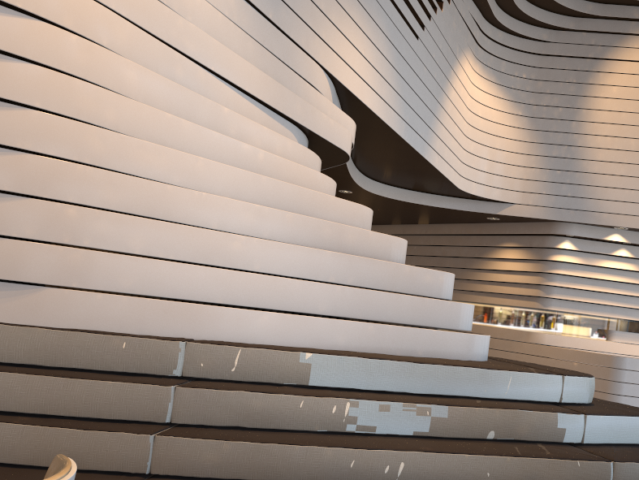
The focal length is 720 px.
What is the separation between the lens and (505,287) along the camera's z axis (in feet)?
36.7

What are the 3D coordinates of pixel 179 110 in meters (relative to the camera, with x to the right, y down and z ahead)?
(-0.71, -0.65, 3.72)

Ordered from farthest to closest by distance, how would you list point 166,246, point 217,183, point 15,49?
1. point 217,183
2. point 166,246
3. point 15,49

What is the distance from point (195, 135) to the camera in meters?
3.72

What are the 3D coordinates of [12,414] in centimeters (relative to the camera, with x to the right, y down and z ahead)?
(-124, 71, 290)

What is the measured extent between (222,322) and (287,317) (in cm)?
34

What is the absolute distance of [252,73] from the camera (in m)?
4.41

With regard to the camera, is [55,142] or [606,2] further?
[606,2]

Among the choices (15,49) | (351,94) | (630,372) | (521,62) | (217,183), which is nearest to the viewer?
(15,49)

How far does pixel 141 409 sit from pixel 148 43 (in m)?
1.76

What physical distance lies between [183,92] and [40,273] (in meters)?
1.22

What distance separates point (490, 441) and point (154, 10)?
8.87 ft

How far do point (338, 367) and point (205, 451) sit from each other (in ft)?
2.75

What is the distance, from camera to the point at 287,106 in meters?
4.81

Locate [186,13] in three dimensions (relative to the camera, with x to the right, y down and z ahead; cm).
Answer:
(-69, -117, 385)

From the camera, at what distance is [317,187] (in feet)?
15.1

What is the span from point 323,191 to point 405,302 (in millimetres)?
997

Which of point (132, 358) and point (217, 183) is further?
point (217, 183)

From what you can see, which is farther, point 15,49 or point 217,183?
point 217,183

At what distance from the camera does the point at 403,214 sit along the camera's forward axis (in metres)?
11.5

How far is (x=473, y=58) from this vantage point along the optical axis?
972 centimetres

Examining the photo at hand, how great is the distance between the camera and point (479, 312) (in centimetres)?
1206

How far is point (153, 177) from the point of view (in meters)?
3.43
